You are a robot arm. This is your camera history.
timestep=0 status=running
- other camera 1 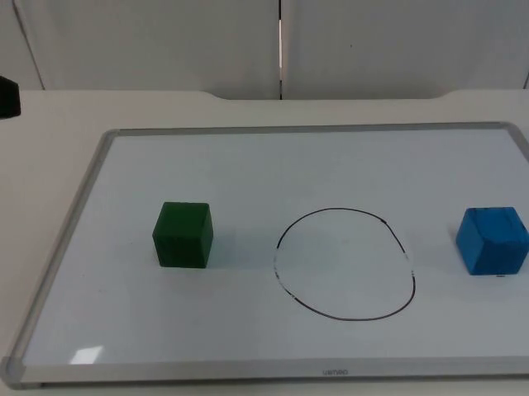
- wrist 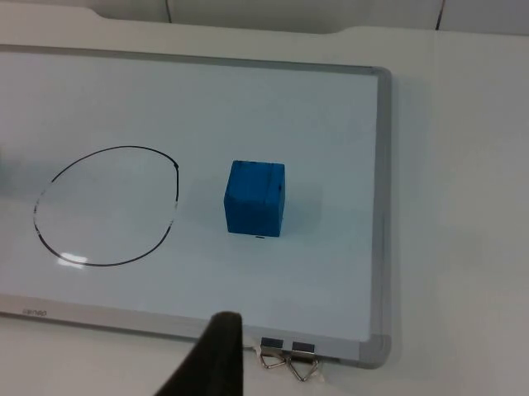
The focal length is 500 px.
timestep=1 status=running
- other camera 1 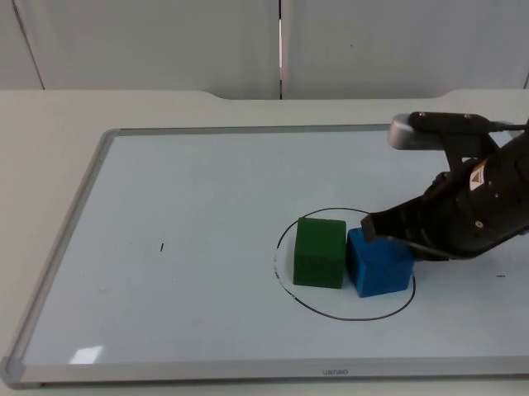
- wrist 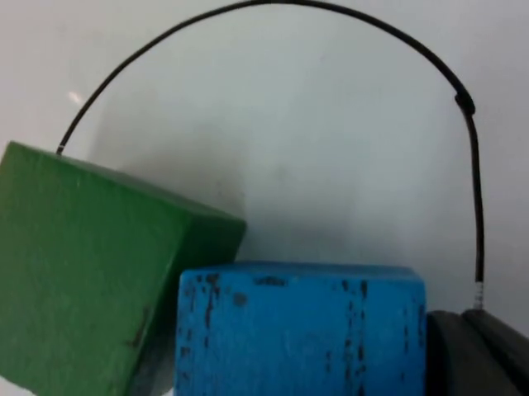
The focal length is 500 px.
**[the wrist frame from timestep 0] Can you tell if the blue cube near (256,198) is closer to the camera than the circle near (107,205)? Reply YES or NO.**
YES.

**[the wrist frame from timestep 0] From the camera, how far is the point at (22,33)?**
0.737 m.

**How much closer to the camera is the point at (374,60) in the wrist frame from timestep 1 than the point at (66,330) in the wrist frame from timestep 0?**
0.265 m.

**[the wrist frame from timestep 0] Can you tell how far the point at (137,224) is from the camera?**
0.487 m.

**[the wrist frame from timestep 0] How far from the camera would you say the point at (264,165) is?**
0.460 m.

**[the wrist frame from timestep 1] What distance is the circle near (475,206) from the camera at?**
0.146 m.

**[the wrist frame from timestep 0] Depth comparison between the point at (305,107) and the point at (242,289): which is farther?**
The point at (305,107).

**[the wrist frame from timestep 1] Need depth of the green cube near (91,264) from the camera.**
0.114 m.

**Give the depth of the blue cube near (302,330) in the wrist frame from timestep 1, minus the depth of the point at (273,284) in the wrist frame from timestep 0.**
-0.336 m.

